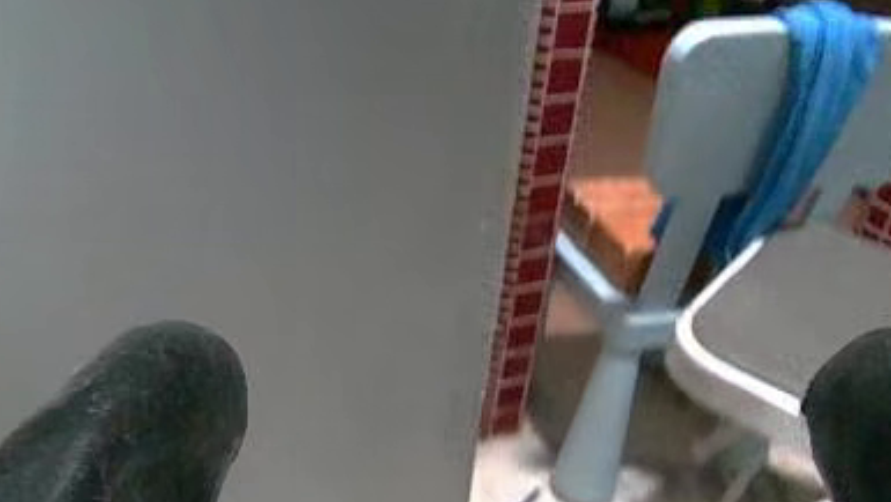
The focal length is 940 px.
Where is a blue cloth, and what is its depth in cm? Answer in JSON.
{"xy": [813, 102], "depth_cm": 87.6}
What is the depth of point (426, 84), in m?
0.464
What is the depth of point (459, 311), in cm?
56.4
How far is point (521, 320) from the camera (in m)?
1.158
